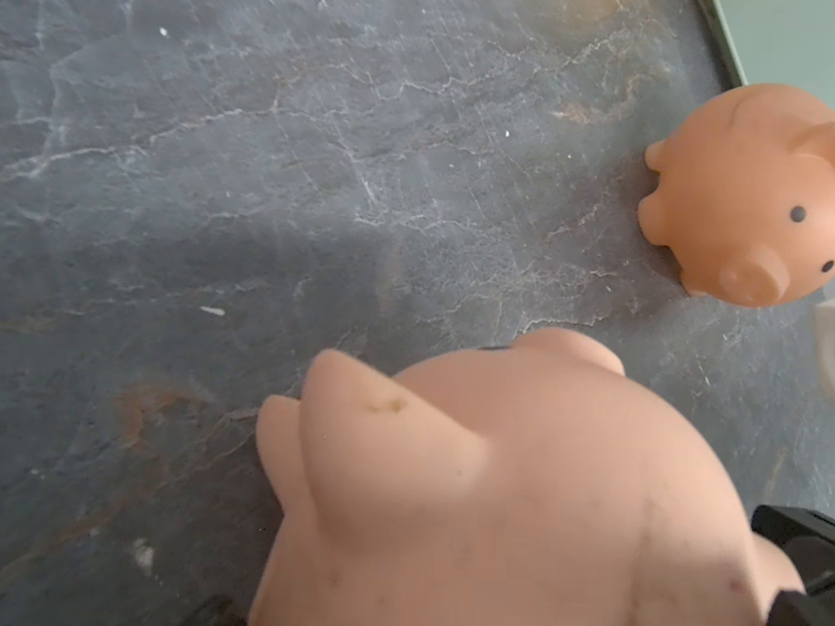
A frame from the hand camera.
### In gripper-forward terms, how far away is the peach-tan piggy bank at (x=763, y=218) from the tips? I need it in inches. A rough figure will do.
7

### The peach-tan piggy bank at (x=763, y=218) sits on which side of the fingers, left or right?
right

